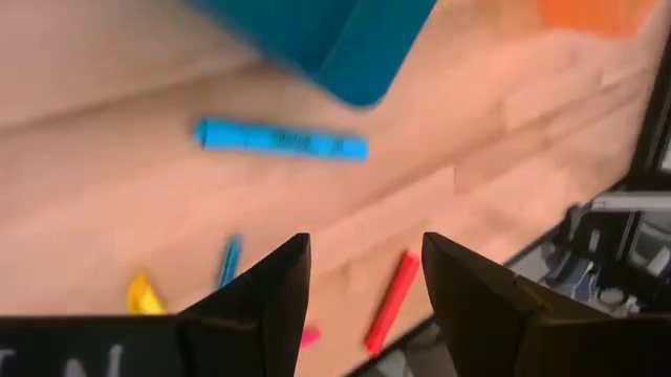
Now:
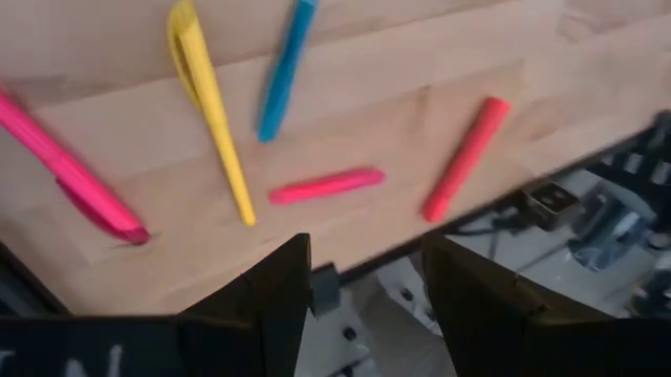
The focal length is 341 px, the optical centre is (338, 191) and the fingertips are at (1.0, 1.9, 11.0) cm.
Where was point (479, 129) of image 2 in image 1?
[401, 277]
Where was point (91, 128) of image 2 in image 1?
out of view
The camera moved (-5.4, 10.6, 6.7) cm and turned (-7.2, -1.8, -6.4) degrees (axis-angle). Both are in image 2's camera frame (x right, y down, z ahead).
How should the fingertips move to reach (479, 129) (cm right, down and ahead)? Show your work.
Same point in image 1: (401, 277)
Lens distortion: small
Corrected for the turn = (401, 277) rotated by (7.2, 1.8, 6.4) degrees = (403, 240)
Parallax in y = 240 − 129 = 111 px
Pixels from centre = 240 − 191 = 49 px
Depth = (focal length × move down − pixels from centre × move ahead) ÷ parallax = (341 × 10.6 − 49 × 6.7) ÷ 111 = (3614.6 − 328.3) ÷ 111 = 3286.3 ÷ 111 = 29.6 cm
Right of the camera ≈ 12.3 cm
Down from the camera ≈ -5.5 cm
Offset = (right, down, depth) − fingertips = (12.3, -5.5, 29.6) − (1.0, 1.9, 11.0) = (11.3, -7.4, 18.6) cm
Between the fingers? no
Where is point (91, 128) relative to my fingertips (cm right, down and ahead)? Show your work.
Same point in image 1: out of view, so can't triangulate
Depth ≈ 17.6 cm
Right of the camera ≈ -12.9 cm
Down from the camera ≈ -3.3 cm
Offset = (right, down, depth) − fingertips = (-12.9, -3.3, 17.6) − (1.0, 1.9, 11.0) = (-13.9, -5.2, 6.6) cm
Between the fingers? no
